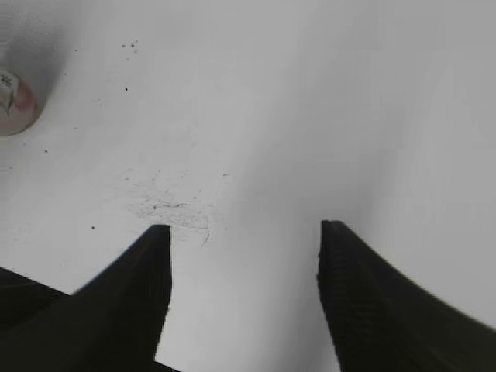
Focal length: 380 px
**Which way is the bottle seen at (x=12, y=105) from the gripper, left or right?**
left

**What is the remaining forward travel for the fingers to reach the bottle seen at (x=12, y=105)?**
25.7 centimeters

